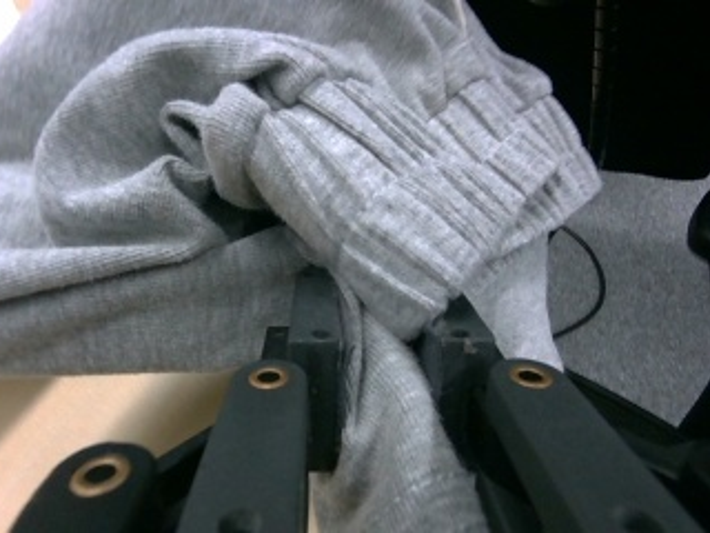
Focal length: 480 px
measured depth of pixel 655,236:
1.339 meters
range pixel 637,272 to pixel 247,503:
1.391 meters
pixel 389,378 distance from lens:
0.085 meters
